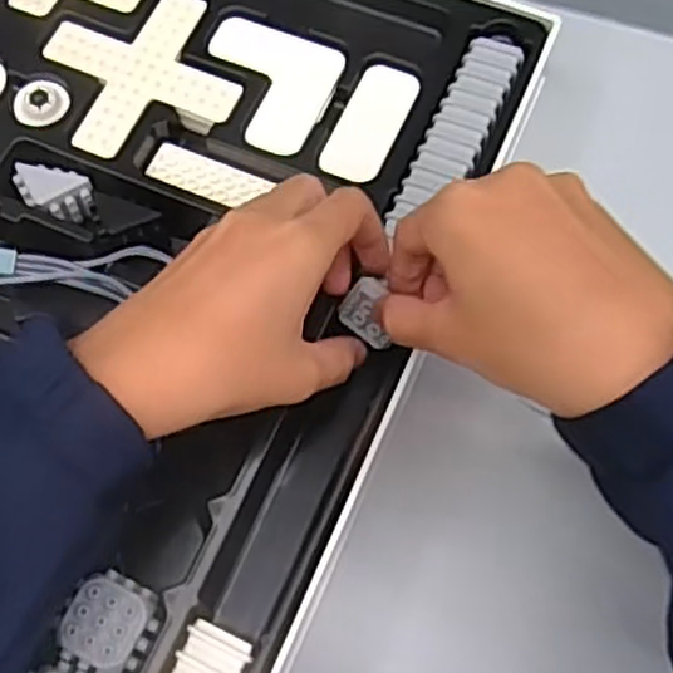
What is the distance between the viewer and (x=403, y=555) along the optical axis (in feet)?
1.254

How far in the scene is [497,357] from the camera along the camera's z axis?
28.7 centimetres

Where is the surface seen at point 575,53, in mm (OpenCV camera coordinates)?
(128, -153, 486)

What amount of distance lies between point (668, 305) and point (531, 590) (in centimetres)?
15.7

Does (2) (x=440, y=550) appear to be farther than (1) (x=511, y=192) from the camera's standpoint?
Yes

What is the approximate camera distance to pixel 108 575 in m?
0.343

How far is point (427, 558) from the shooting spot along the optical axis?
1.253 ft

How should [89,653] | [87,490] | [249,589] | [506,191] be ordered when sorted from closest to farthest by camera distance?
[87,490] < [506,191] < [89,653] < [249,589]

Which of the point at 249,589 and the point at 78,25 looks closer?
the point at 249,589

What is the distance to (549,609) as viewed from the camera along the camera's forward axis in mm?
376

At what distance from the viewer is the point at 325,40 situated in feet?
1.435

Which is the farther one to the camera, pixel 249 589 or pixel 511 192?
pixel 249 589

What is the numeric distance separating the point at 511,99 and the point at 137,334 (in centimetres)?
23.4

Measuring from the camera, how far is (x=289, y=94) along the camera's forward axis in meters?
0.426

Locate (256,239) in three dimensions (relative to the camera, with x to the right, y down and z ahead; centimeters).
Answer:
(-2.9, -3.5, 31.2)

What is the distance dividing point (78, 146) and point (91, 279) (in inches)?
2.79

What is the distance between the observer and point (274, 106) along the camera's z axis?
424 millimetres

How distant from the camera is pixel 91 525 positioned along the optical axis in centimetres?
27.1

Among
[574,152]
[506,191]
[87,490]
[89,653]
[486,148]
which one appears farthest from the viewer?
[574,152]

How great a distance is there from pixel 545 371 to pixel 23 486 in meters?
0.162

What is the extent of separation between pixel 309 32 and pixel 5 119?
0.157 meters

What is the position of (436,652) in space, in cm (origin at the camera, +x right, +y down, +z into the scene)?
(4.0, 13.0, 37.3)

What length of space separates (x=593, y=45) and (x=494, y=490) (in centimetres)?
25.6
